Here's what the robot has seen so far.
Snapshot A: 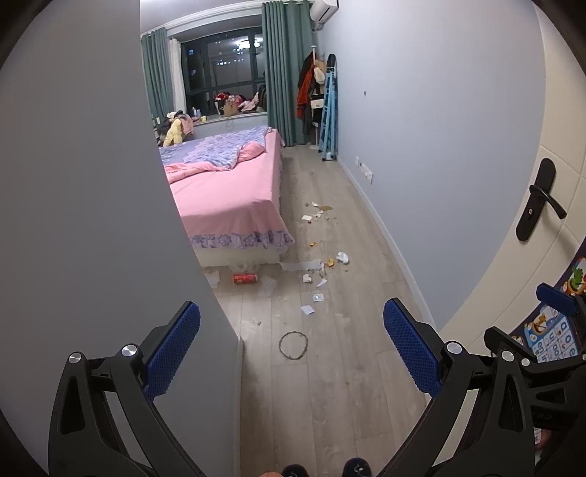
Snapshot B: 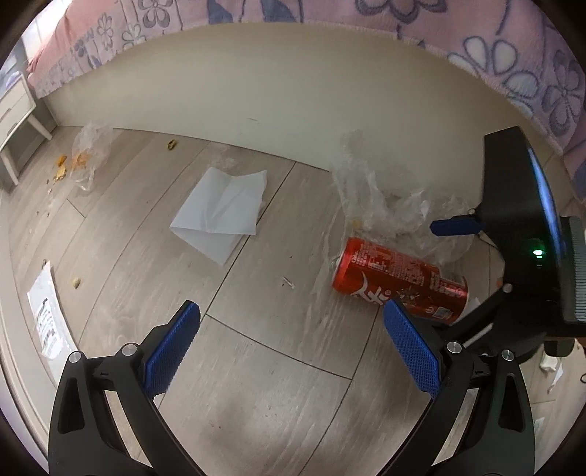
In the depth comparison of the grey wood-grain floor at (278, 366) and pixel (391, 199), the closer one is the grey wood-grain floor at (278, 366).
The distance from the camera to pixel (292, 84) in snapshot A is 2.73 m.
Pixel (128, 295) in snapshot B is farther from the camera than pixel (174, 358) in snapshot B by 0.14 m.
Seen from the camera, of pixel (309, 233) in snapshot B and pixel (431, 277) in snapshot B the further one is pixel (309, 233) in snapshot B.
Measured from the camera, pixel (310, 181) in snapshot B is 0.29 m away.
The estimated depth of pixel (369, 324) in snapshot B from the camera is 0.20 m.
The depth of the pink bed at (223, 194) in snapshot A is 1.20 m.
